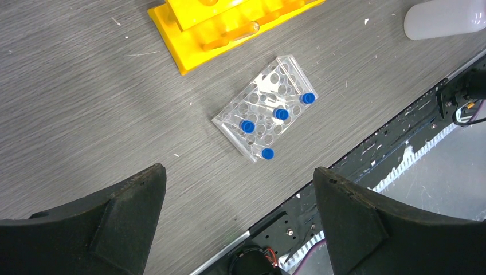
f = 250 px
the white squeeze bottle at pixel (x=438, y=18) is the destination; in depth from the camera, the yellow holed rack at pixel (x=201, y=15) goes farther
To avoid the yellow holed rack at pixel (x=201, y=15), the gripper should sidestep right.
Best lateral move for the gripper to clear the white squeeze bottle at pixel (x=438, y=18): left.
